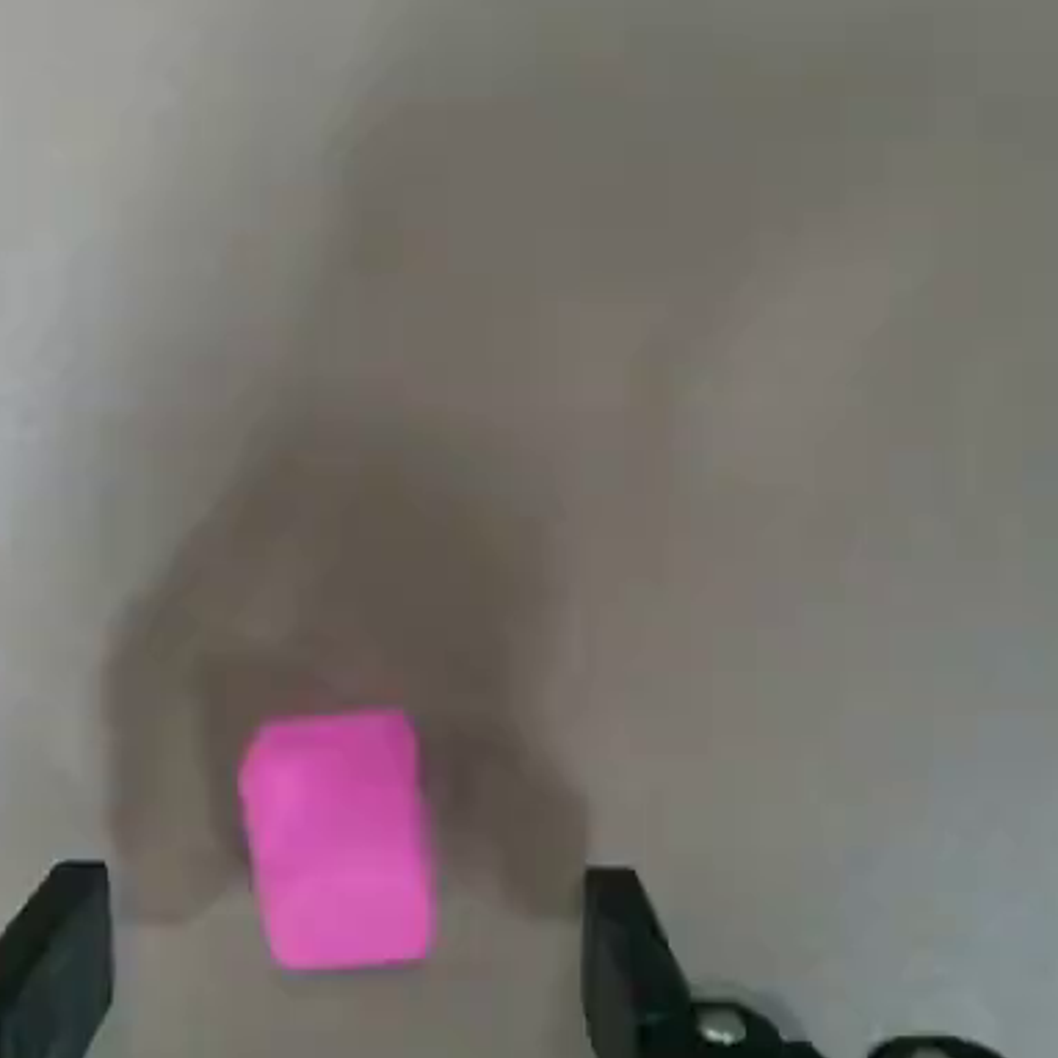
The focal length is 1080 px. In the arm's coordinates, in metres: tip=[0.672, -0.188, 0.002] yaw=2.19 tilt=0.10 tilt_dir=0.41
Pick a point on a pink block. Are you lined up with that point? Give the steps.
Pink block: pixel (338, 841)
Going straight down, the gripper lands at: (351, 901)
Offset right in the picture ≈ 0.000 m
Offset up in the picture ≈ 0.015 m
Picture right, in the arm's axes = (cos(yaw), sin(yaw)) = (cos(2.19), sin(2.19)) = (-0.580, 0.814)
Picture up, in the arm's axes = (-sin(yaw), cos(yaw)) = (-0.814, -0.580)
Move = offset right × picture right + offset up × picture up = 0.000 × (-0.580, 0.814) + 0.015 × (-0.814, -0.580) = (-0.012, -0.009) m
New position = tip + move = (0.672, -0.188) + (-0.012, -0.009) = (0.660, -0.197) m
Distance to move = √((-0.012)² + (-0.009)²) = 0.015 m
Lined up (within 0.02 m)? 0.015 < 0.02, so yes
